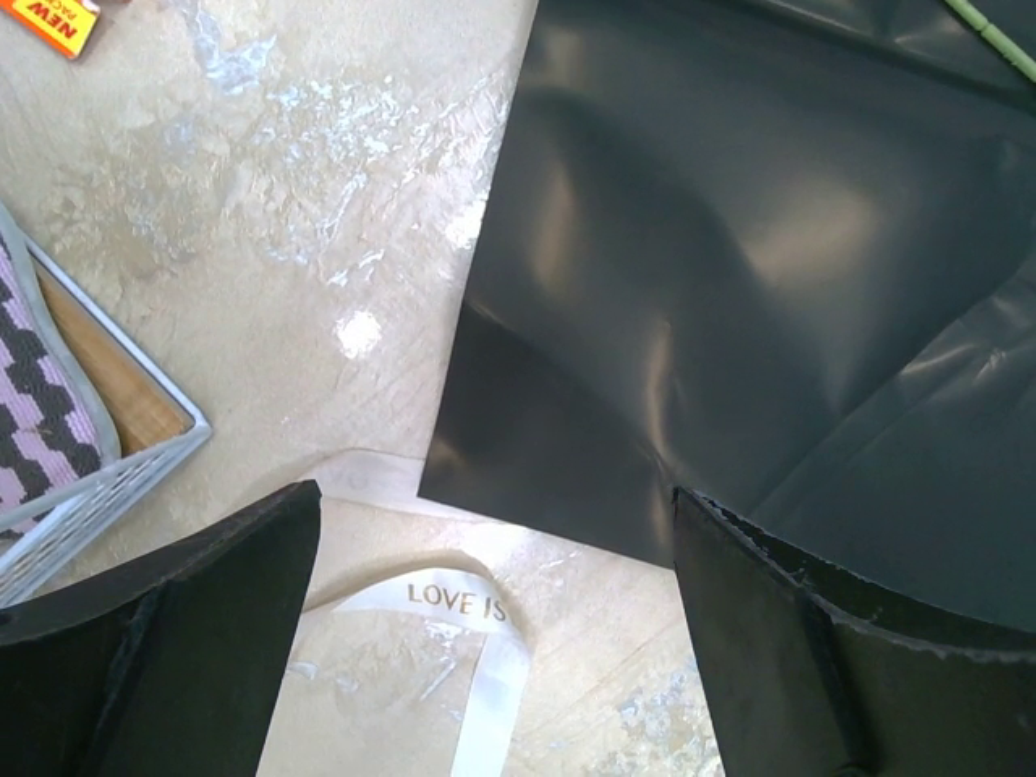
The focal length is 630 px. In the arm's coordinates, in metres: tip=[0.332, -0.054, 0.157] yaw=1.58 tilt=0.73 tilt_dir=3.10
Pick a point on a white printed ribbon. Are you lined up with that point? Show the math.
White printed ribbon: at (458, 598)
Where the gripper would land if it went straight down: (492, 412)
Gap right in the picture ≈ -0.016 m
Gap up in the picture ≈ -0.085 m
Picture right, in the arm's axes = (cos(yaw), sin(yaw)) = (cos(1.58), sin(1.58)) = (-0.009, 1.000)
Picture up, in the arm's axes = (-sin(yaw), cos(yaw)) = (-1.000, -0.009)
Move = gap right × picture right + gap up × picture up = -0.016 × (-0.009, 1.000) + (-0.085) × (-1.000, -0.009) = (0.085, -0.015) m
New position = tip + move = (0.332, -0.054) + (0.085, -0.015) = (0.417, -0.069) m
Length of the move = √(0.085² + (-0.015)²) = 0.086 m
Lined up (within 0.02 m)? 0.086 ≥ 0.02, so no
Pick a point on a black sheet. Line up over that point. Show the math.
Black sheet: at (753, 282)
Where the gripper would land if it went straight down: (492, 412)
Gap right in the picture ≈ 0.122 m
Gap up in the picture ≈ 0.060 m
Picture right, in the arm's axes = (cos(yaw), sin(yaw)) = (cos(1.58), sin(1.58)) = (-0.009, 1.000)
Picture up, in the arm's axes = (-sin(yaw), cos(yaw)) = (-1.000, -0.009)
Move = gap right × picture right + gap up × picture up = 0.122 × (-0.009, 1.000) + 0.060 × (-1.000, -0.009) = (-0.061, 0.121) m
New position = tip + move = (0.332, -0.054) + (-0.061, 0.121) = (0.271, 0.067) m
Length of the move = √((-0.061)² + 0.121²) = 0.136 m
Lined up before moving (within 0.02 m)? 0.136 ≥ 0.02, so no
